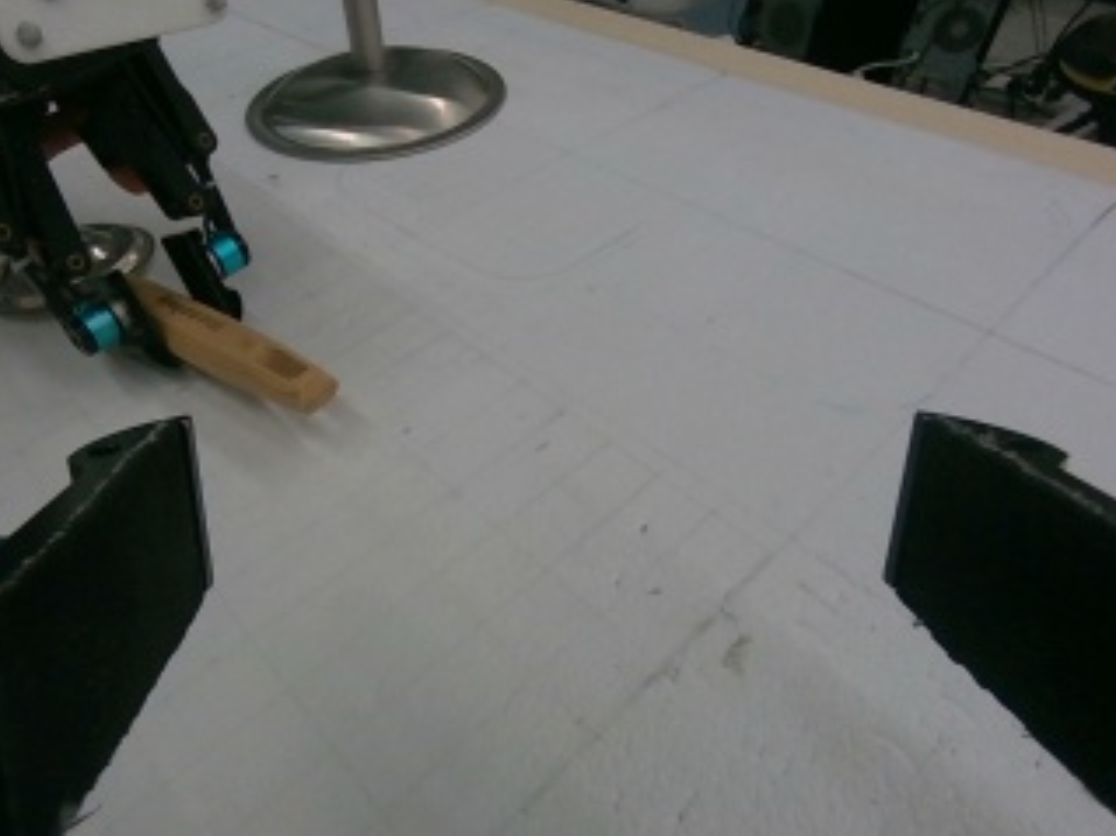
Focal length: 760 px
> check: width of the wooden handle at [246, 358] < 4 cm? Return a boolean.
True
> I want to know how far the wooden handle at [246, 358] is from the camera. Give it in centimetres. Digits only.
25.0
